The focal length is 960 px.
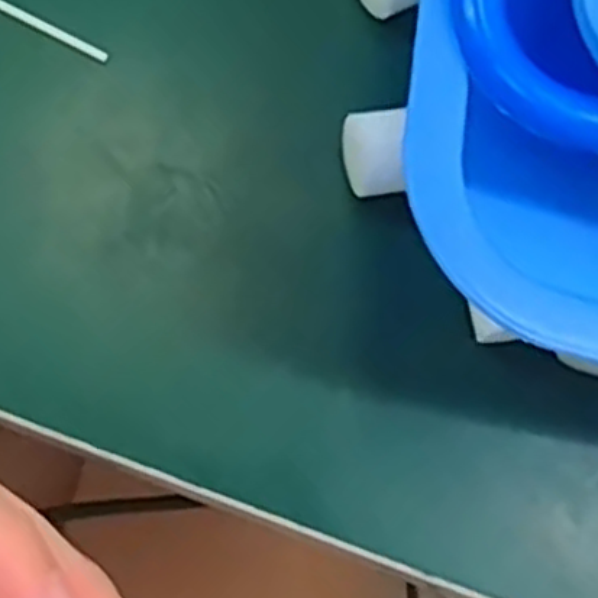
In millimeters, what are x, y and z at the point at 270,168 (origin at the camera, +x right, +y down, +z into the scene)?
(-8, -36, 259)

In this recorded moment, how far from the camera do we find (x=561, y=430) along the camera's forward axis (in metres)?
0.25

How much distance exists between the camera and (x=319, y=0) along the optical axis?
0.27 m

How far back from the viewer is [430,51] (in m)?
0.20

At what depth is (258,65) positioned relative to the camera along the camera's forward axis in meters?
0.27

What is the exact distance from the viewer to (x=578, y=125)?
20.2 centimetres

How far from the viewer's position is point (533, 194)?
21.9 cm

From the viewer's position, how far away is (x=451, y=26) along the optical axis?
0.20 metres

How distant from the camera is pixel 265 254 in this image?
0.843 ft

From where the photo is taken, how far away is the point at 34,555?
13.0cm
